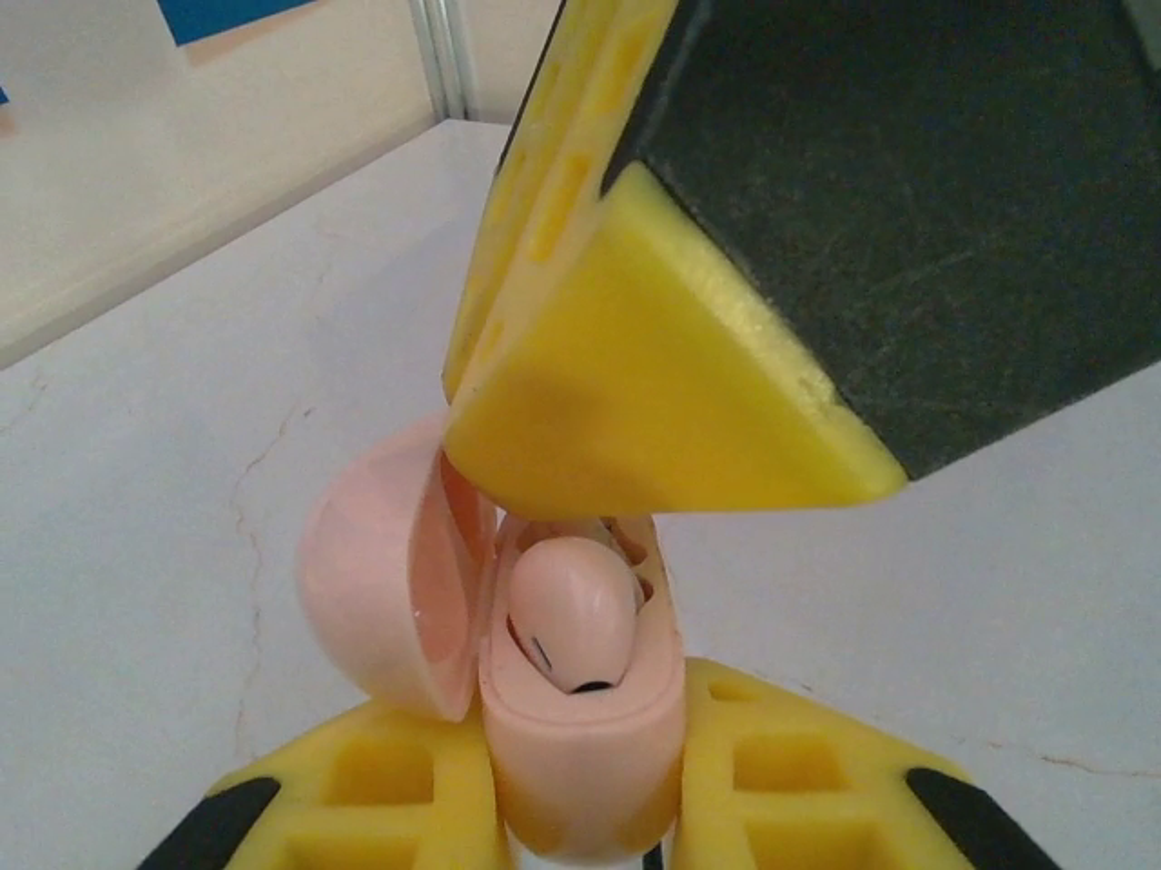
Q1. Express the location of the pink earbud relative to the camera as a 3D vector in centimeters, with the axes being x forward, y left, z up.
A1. [6.5, 0.1, -1.7]

